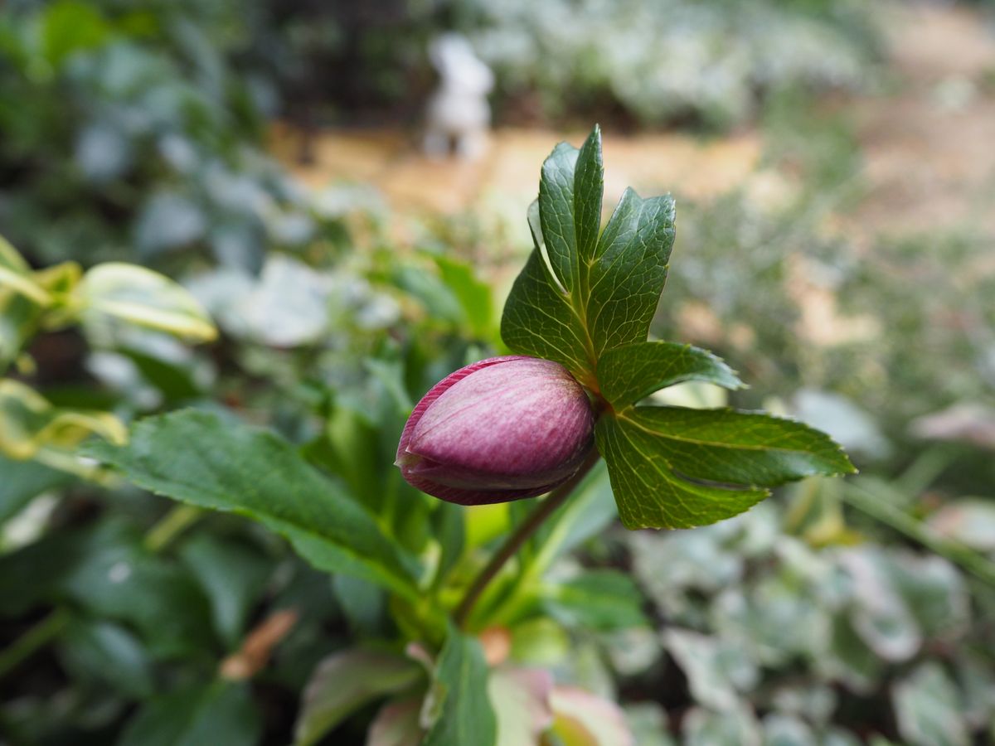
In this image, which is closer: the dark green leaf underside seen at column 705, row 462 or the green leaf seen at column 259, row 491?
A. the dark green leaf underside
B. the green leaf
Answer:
A.
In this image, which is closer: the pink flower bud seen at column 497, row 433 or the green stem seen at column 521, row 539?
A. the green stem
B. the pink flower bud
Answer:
B.
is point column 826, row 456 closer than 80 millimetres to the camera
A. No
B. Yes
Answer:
A.
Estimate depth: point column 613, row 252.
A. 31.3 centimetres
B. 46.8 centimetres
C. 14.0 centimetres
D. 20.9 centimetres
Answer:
C.
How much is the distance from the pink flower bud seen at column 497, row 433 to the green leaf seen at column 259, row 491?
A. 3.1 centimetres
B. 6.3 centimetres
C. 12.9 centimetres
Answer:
B.
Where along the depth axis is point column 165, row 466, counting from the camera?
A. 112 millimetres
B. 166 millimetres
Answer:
B.
